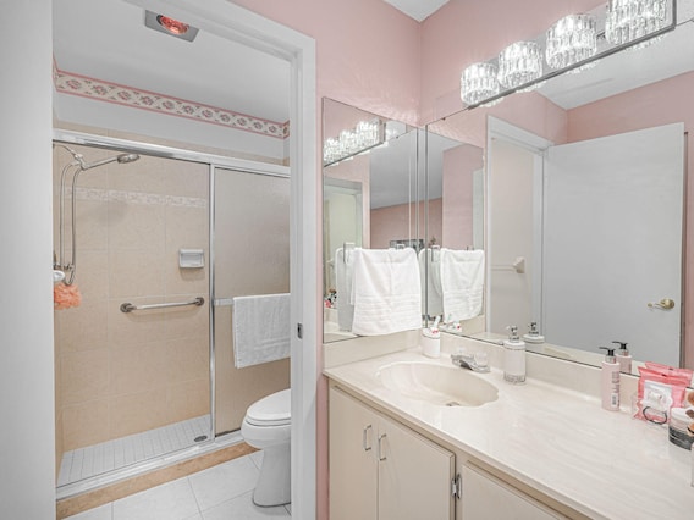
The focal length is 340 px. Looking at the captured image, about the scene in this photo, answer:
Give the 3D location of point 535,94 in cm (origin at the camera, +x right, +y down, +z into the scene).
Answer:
(68, -59, 119)

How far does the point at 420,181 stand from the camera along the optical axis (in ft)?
5.28

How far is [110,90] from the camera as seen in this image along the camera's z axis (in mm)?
2241

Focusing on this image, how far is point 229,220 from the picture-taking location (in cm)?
240

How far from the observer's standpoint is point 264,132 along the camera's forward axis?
9.34 ft

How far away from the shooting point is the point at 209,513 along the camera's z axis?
1654 mm

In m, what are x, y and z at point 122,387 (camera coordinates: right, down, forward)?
(-1.46, 0.84, 2.30)

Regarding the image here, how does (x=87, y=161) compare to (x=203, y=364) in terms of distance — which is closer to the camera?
(x=87, y=161)

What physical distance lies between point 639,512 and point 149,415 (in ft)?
8.73

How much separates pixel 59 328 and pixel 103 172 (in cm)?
97

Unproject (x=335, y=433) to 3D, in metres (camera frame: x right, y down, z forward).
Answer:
(-0.04, 0.66, 1.29)

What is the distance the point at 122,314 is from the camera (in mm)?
2288

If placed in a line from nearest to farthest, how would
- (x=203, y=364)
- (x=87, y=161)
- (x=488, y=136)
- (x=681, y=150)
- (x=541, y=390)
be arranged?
(x=681, y=150)
(x=541, y=390)
(x=488, y=136)
(x=87, y=161)
(x=203, y=364)

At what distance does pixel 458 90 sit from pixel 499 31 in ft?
0.81

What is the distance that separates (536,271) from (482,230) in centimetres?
30

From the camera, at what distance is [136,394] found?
7.67 ft

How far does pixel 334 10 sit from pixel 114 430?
2705mm

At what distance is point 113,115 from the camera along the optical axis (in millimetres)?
2258

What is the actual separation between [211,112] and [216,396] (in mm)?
2057

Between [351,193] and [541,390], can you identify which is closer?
[541,390]

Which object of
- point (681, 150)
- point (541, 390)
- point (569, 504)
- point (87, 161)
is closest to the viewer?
point (569, 504)

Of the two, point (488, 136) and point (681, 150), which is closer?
point (681, 150)

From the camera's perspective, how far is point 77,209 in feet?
6.99
